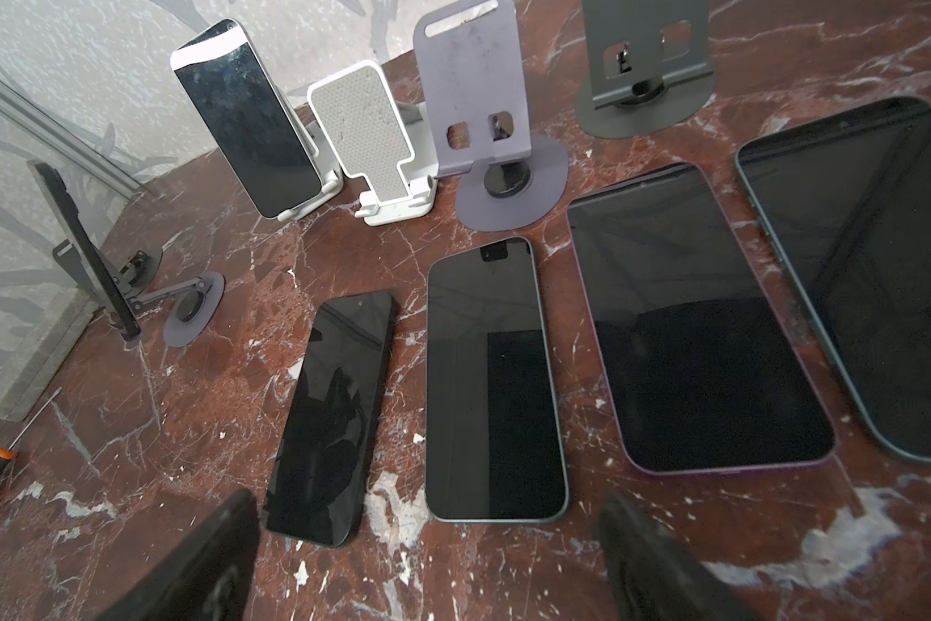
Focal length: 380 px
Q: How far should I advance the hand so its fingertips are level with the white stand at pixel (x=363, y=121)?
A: 238 millimeters from the fingertips.
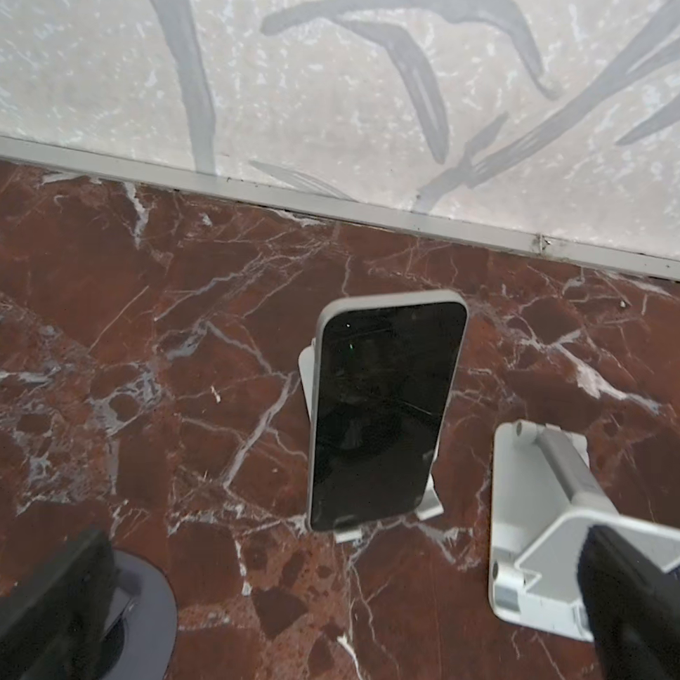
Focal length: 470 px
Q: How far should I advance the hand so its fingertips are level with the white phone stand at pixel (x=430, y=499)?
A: 144 millimeters from the fingertips.
